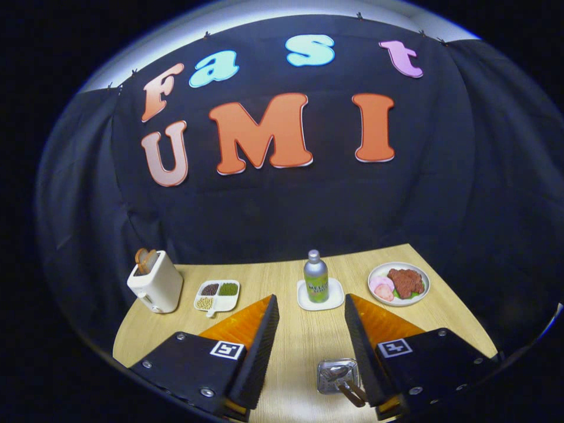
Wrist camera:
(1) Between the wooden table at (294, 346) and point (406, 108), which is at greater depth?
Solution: point (406, 108)
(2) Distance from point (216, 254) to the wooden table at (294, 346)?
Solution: 26.0 inches
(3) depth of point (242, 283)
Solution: 25.8 inches
